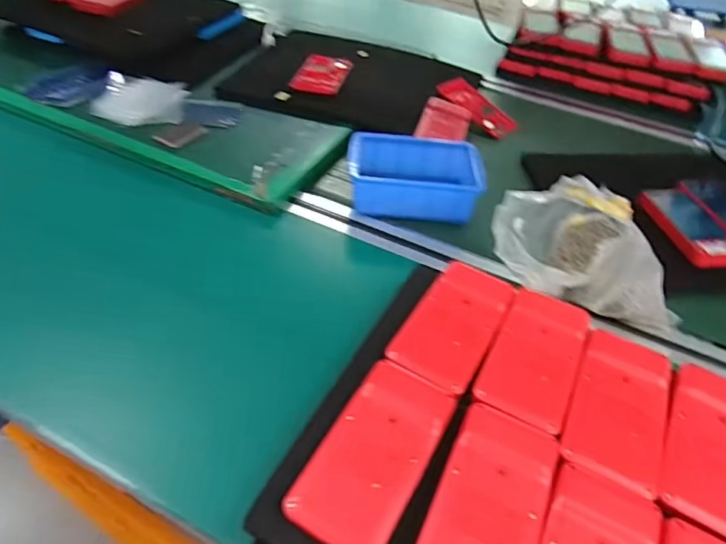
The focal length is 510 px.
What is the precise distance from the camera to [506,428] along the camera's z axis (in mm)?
339

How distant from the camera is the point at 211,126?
2.090 ft

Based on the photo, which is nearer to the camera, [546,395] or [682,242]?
[546,395]

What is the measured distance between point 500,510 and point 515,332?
13.5cm

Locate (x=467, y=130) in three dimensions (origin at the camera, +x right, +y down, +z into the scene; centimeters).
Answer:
(14.6, -19.8, 69.2)

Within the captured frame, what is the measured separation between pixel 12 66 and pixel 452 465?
2.700ft

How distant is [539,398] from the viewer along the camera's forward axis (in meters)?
0.357

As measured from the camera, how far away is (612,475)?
323 mm

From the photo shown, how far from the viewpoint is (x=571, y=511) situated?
30.6 centimetres

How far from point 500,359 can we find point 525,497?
97mm

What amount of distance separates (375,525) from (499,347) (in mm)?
156

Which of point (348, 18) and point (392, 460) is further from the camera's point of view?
point (348, 18)

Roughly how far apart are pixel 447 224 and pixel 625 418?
0.989 feet

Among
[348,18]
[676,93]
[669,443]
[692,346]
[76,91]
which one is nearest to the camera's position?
[669,443]

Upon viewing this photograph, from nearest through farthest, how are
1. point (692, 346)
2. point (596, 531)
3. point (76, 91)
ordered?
point (596, 531) → point (692, 346) → point (76, 91)

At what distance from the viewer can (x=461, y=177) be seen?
2.011 feet

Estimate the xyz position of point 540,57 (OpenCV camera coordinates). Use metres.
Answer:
(0.304, -0.368, 0.840)

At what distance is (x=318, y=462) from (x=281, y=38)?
28.81 inches

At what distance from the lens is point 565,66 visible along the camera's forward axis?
32.72 inches

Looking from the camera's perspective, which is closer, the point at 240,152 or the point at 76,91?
the point at 240,152

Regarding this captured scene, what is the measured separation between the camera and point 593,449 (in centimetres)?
33.4

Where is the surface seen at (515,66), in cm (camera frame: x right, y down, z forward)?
(27.1, -36.5, 87.1)

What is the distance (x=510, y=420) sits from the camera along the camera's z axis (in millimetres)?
344
